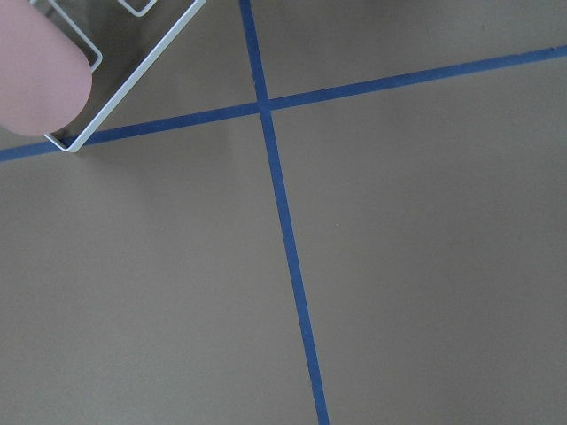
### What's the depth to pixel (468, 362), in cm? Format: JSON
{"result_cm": 38.7}

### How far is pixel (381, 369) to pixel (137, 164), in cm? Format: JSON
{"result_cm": 29.2}

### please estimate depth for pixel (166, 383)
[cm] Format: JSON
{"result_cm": 37.7}

